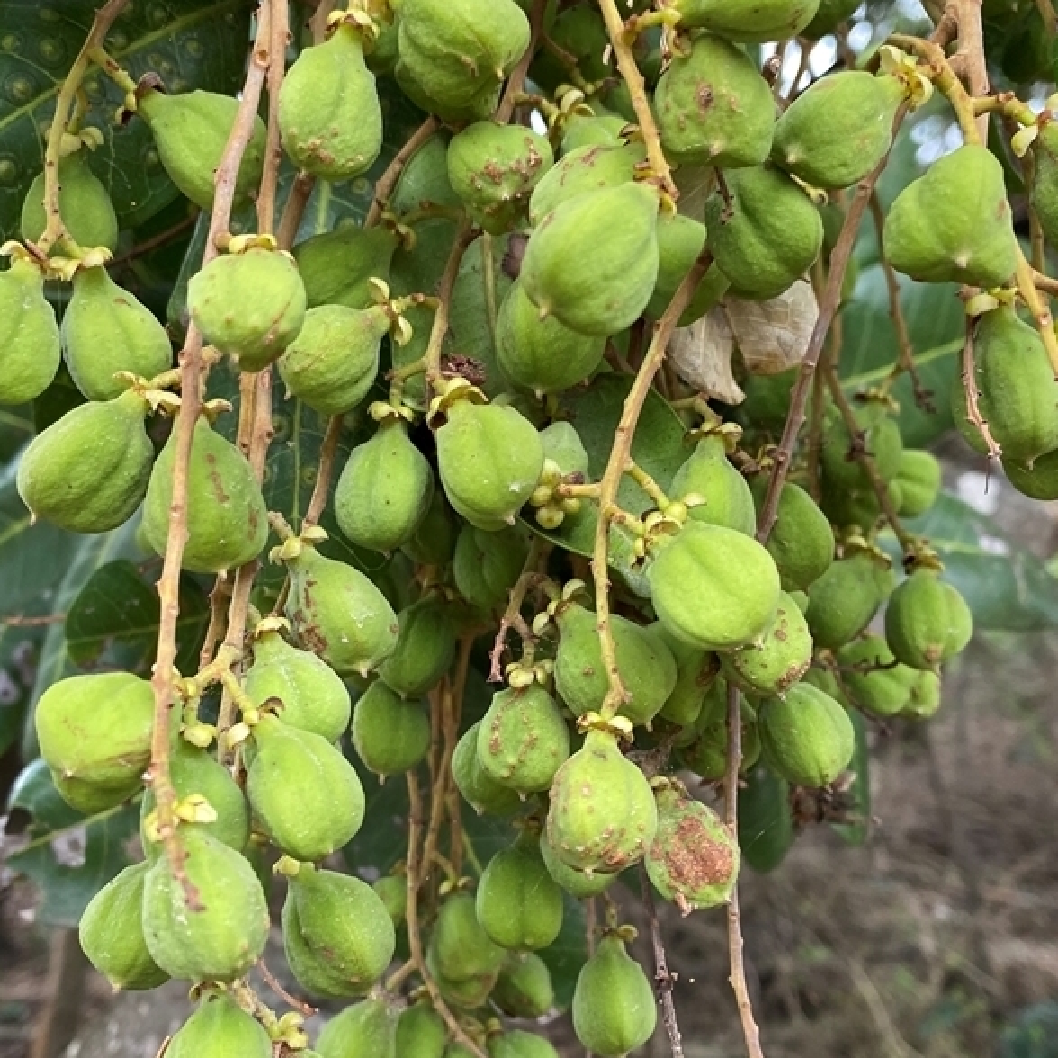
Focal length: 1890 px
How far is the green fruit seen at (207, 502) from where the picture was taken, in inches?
Roughly 9.7 in from the viewpoint.
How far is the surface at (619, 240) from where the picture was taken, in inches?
Roughly 9.7 in from the viewpoint.
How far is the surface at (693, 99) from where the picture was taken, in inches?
Roughly 9.9 in from the viewpoint.
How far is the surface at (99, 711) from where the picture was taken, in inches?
Roughly 9.6 in from the viewpoint.
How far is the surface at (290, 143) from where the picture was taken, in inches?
Roughly 10.0 in from the viewpoint.
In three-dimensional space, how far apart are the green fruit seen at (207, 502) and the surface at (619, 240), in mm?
The distance is about 63 mm.
